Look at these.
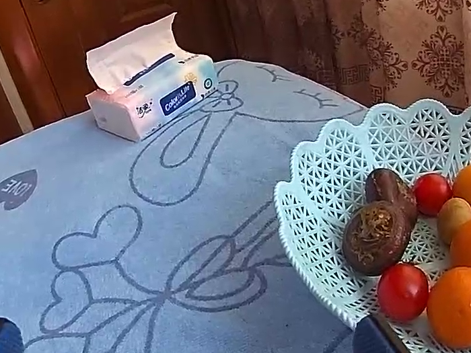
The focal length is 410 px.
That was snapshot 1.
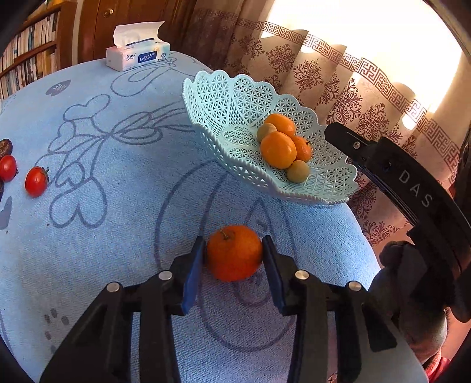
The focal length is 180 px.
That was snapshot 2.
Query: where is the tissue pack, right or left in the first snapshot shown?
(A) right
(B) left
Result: (B)
